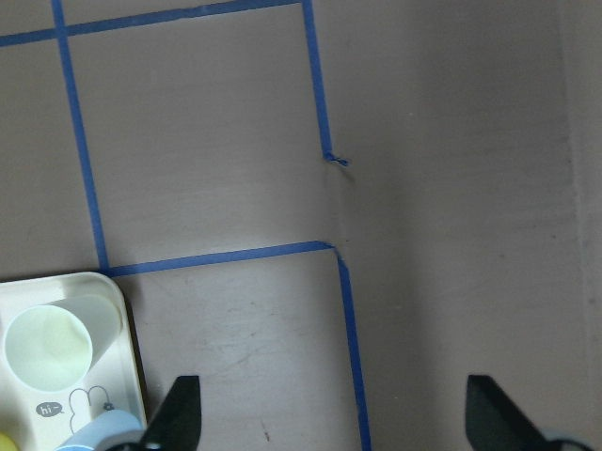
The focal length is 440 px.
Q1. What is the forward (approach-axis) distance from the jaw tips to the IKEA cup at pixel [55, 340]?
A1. approximately 27.9 cm

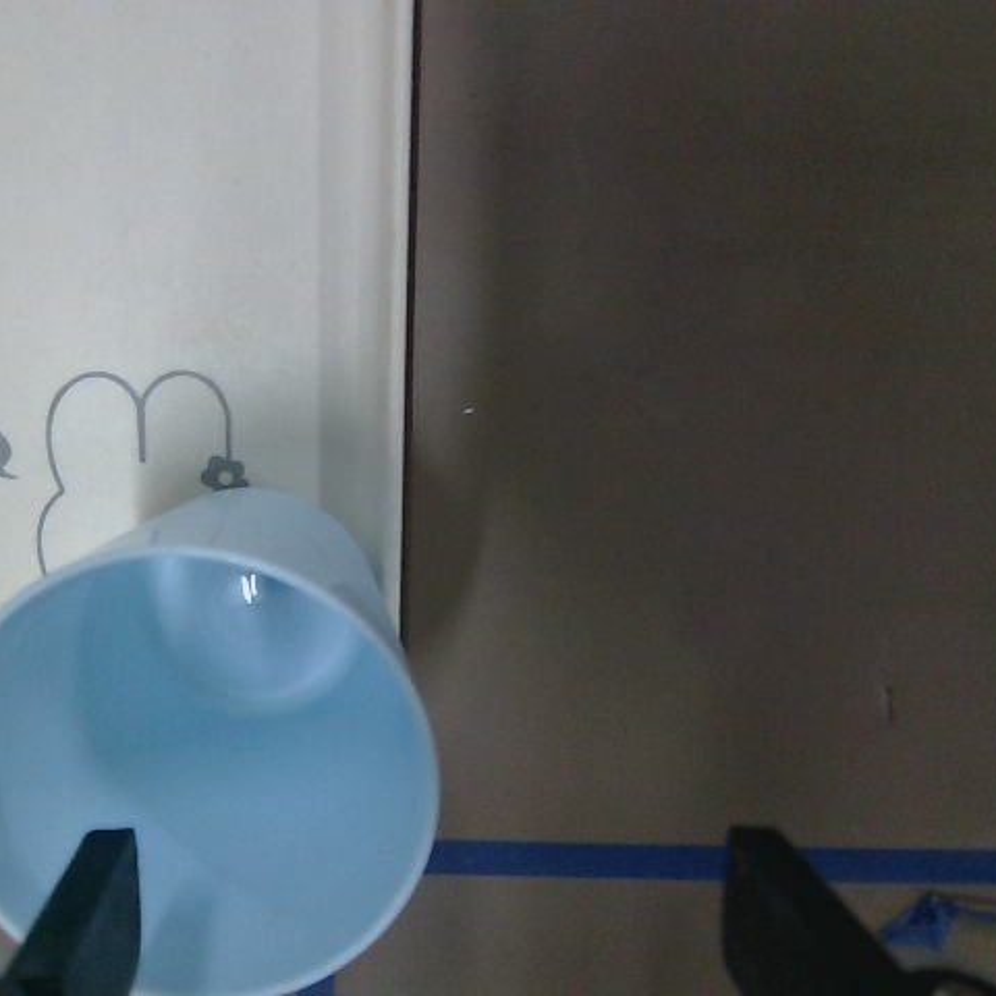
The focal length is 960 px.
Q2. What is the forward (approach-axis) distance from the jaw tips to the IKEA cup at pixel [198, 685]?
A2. approximately 6.7 cm

